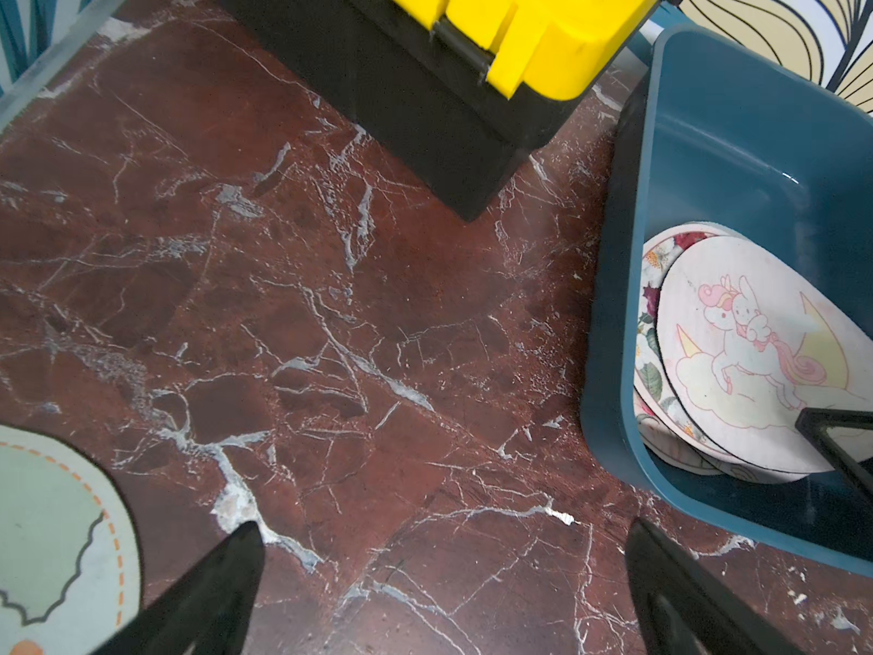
Dragging the pink unicorn coaster at (x=760, y=351) to the left in the image: toward the centre or away from the centre? Toward the centre
With sorted(objs, key=lambda o: -o.x), would the pink unicorn coaster at (x=760, y=351) appear after or before a detection at the image's centre column? Before
